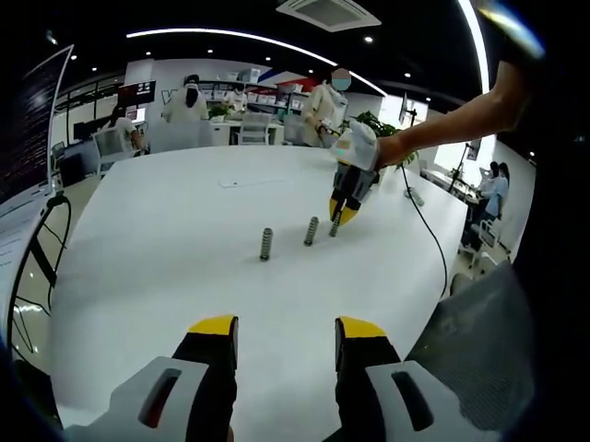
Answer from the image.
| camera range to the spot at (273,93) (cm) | 472.0 |
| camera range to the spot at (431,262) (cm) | 39.1 |
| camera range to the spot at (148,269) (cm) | 24.8 |
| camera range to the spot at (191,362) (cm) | 5.5 |
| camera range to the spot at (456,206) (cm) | 99.9 |
